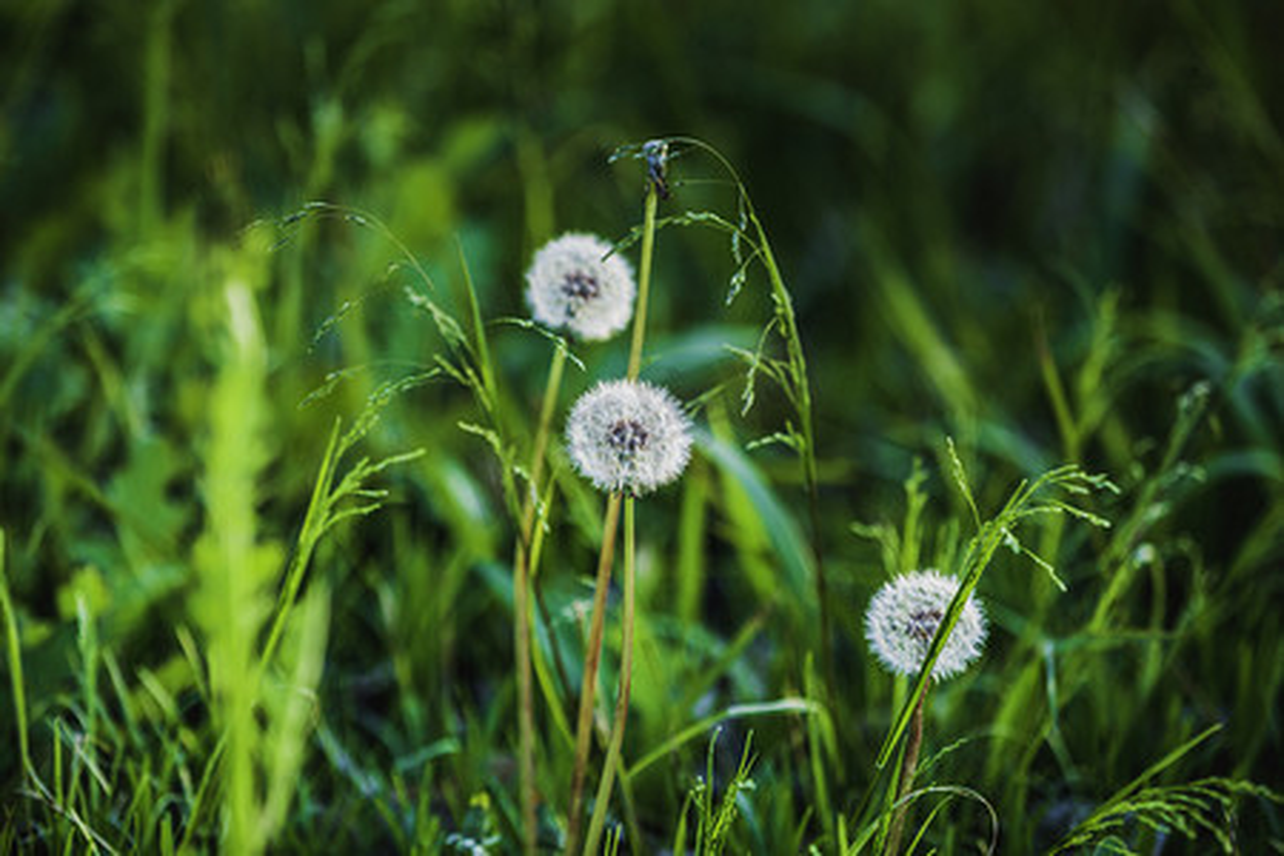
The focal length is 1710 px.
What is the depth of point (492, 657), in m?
0.773
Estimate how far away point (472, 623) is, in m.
0.799
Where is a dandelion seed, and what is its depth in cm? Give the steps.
Position in the image: (629, 437)
Edge pixels: (569, 420), (689, 455)
Span in pixels = √((689 − 569)² + (455 − 420)²) = 125 px
True span ≈ 3.8 cm
Distance = focal length × true span / span in pixels = 1710 × 3.8 / 125 = 52.0 cm
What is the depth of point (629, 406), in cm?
51.8
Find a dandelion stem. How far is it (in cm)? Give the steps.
Position in the image: (643, 283)
Edge pixels: (634, 378), (651, 184)
Span in pixels = √((651 − 634)² + (378 − 184)²) = 195 px
True span ≈ 6.1 cm
Distance = focal length × true span / span in pixels = 1710 × 6.1 / 195 = 53.5 cm
